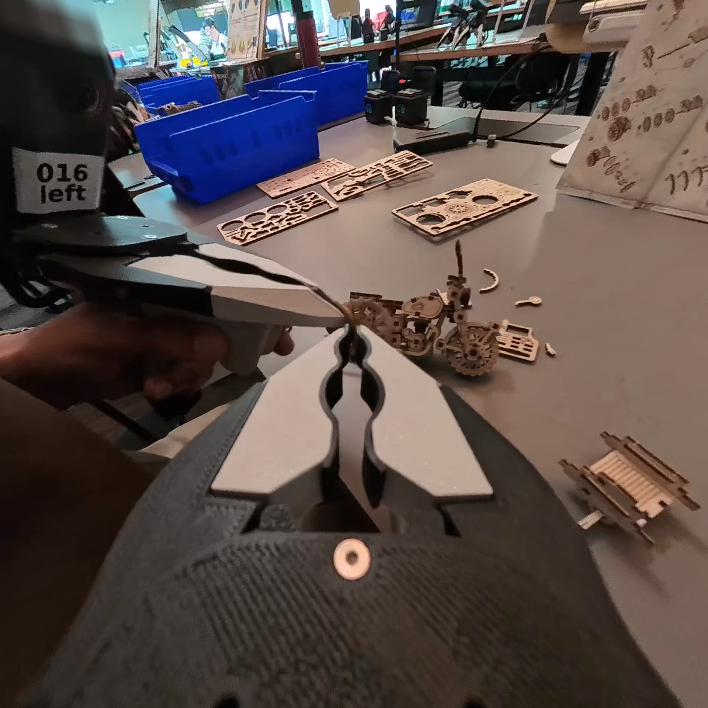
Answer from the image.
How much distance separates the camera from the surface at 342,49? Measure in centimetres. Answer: approximately 215.3 centimetres
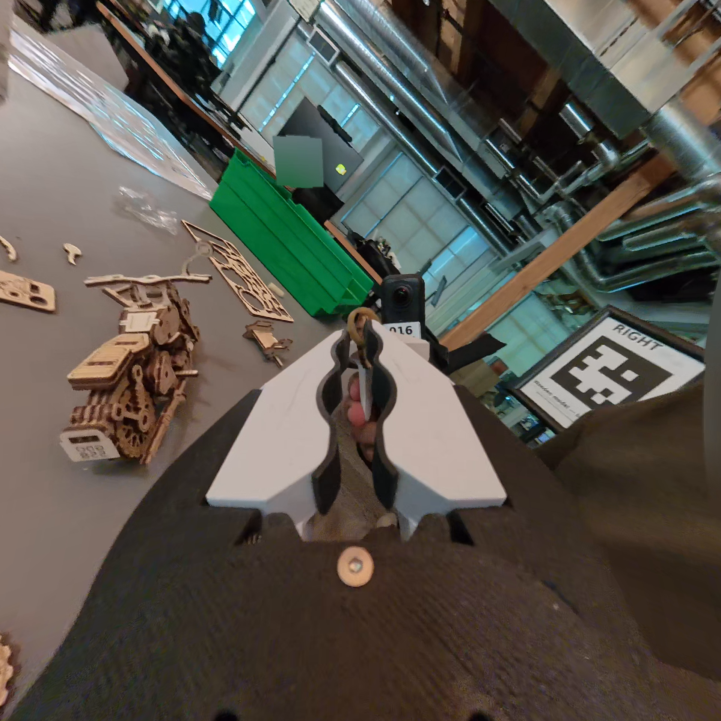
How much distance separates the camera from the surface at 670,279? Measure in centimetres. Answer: approximately 319.2 centimetres
